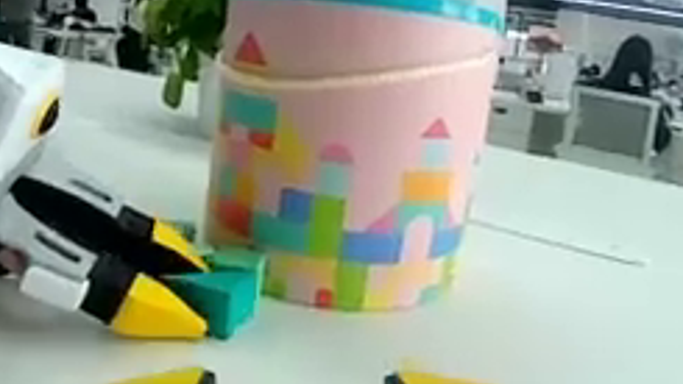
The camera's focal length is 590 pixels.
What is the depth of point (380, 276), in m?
0.355
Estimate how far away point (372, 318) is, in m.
0.350
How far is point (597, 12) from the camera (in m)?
5.066
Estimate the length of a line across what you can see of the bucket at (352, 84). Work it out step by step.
True size ≈ 17.1 cm
Opposite edges: (218, 128), (475, 162)
Apparent size = √((475 − 218)² + (162 − 128)²) = 259 px
